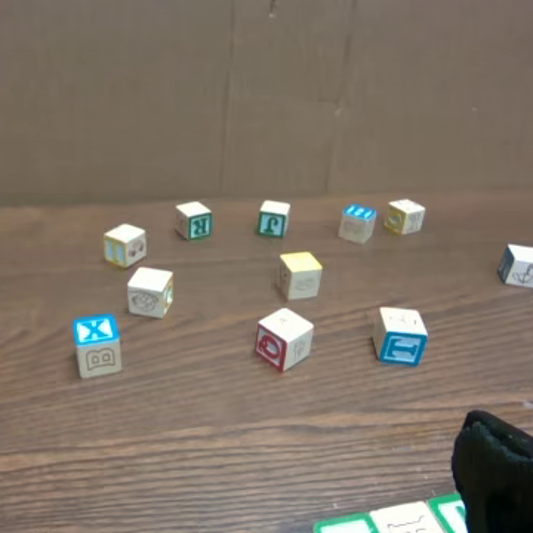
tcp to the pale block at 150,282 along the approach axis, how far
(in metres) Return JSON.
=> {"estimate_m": 0.279}
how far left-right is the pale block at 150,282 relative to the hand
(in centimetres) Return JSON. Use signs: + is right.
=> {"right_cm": -4.1}
